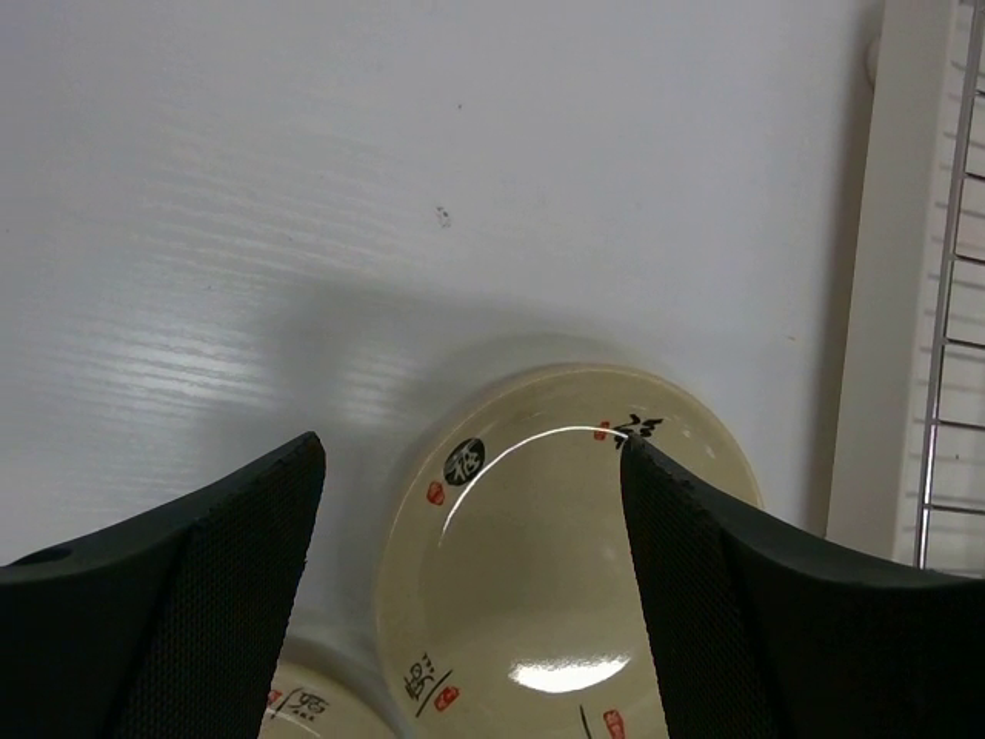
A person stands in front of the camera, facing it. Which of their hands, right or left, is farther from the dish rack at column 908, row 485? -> right
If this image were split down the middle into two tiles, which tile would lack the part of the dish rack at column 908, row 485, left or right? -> left
